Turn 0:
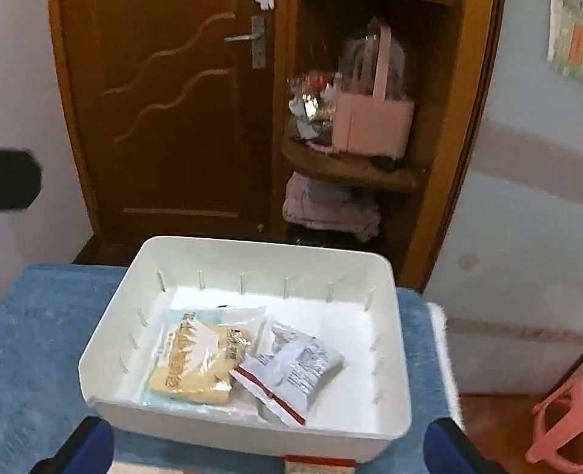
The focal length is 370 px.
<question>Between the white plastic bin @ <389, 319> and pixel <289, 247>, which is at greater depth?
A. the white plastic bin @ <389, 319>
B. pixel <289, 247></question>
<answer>B</answer>
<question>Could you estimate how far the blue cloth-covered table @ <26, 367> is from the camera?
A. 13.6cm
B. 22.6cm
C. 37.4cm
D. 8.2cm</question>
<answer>C</answer>
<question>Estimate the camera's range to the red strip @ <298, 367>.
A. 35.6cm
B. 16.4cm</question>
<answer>A</answer>
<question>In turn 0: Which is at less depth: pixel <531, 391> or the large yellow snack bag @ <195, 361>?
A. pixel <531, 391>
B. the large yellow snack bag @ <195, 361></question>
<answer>B</answer>
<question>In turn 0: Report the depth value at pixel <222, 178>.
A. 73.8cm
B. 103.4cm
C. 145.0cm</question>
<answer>C</answer>
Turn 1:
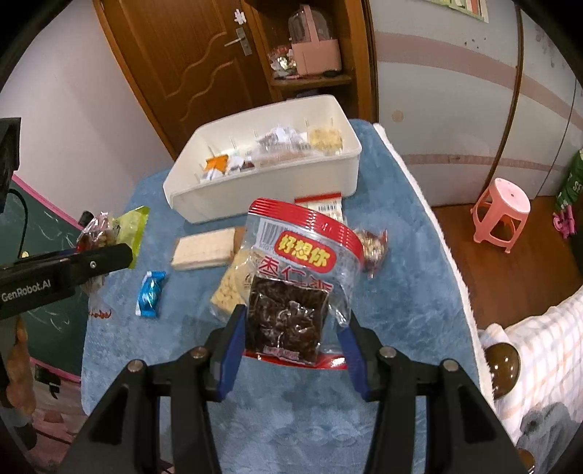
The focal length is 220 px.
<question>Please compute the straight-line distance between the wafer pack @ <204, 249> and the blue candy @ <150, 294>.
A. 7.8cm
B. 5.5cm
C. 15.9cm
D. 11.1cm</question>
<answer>D</answer>
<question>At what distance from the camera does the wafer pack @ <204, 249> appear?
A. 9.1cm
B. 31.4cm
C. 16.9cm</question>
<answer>B</answer>
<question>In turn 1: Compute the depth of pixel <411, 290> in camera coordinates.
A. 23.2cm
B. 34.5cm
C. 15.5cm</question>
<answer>A</answer>
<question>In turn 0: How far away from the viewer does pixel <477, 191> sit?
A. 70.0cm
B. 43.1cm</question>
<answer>A</answer>
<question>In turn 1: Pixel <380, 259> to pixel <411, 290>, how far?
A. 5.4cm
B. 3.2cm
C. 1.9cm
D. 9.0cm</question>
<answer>A</answer>
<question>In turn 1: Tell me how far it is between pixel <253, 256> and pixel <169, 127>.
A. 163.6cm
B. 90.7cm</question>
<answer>A</answer>
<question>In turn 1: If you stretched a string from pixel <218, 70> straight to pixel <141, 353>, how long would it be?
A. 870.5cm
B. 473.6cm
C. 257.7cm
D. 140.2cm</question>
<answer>D</answer>
